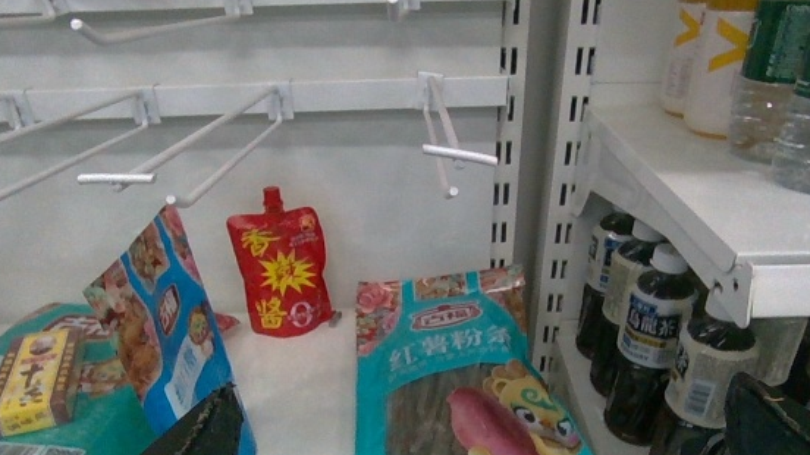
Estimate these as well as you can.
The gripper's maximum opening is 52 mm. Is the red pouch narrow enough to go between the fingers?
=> no
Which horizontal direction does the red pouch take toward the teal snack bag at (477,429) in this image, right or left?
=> right
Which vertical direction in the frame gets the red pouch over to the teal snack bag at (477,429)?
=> down
